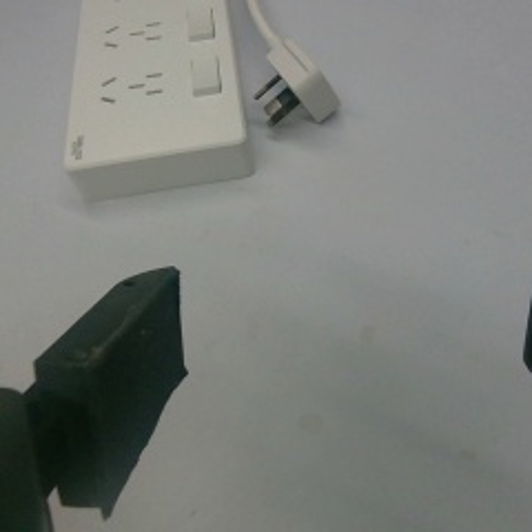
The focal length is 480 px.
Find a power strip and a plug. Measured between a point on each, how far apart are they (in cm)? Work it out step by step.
Power strip: at (158, 134), depth ~ 22.7 cm
Plug: at (309, 91), depth ~ 23.7 cm
Difference in the image plane ~ 7.5 cm
Depth difference = 23.7 - 22.7 = 1.0 cm
Distance = sqrt(difference in the image plane**2 + depth difference**2) = sqrt(7.5**2 + 1.0**2) = 7.6 cm
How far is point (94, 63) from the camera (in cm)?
25.7
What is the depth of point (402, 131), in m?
0.255
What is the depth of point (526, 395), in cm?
18.4
